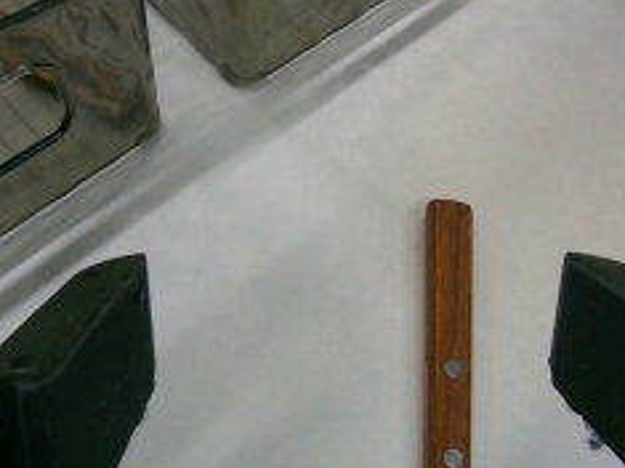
Measured point to point, the knife at (450,339) and point (347,240) are 5.0 centimetres apart.
Of the two, point (575,331) and point (211,426), the farther is point (211,426).
From where the picture was taken, the knife at (450,339) is about 18.5 centimetres away.
The camera's distance to point (413,91) comes out to 24.2 centimetres.
